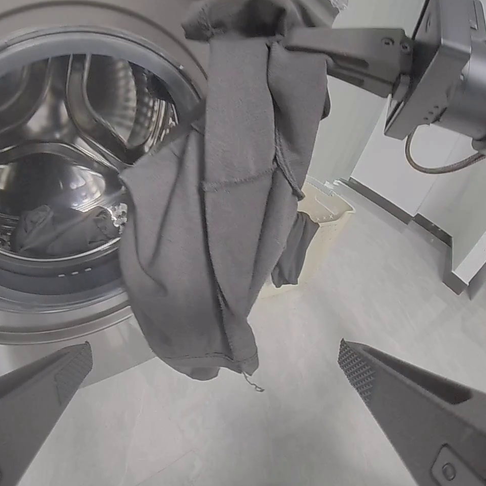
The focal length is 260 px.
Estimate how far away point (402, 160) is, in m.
1.947
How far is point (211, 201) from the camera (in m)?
0.153
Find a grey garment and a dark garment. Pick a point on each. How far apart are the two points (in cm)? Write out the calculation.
Grey garment: at (211, 212), depth ~ 15.5 cm
Dark garment: at (42, 234), depth ~ 38.6 cm
Gap across the image ~ 27.4 cm
Depth gap = 38.6 - 15.5 = 23.1 cm
Total distance = sqrt(gap across the image**2 + depth gap**2) = sqrt(27.4**2 + 23.1**2) = 35.8 cm
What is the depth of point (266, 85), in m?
0.142
